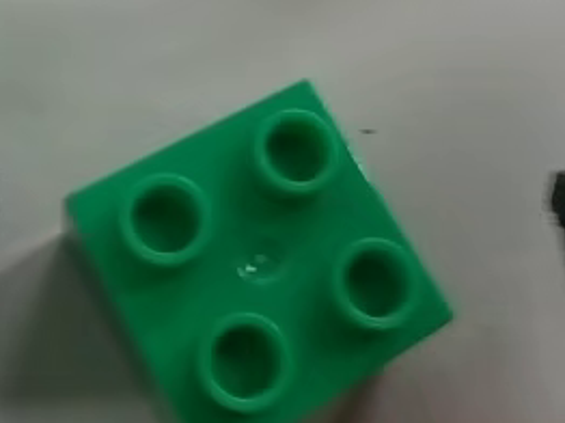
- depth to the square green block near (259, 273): 9.6 centimeters
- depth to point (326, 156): 9.9 centimeters
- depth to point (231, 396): 9.1 centimeters
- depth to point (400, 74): 12.3 centimeters
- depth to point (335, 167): 9.7 centimeters
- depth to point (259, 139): 9.7 centimeters
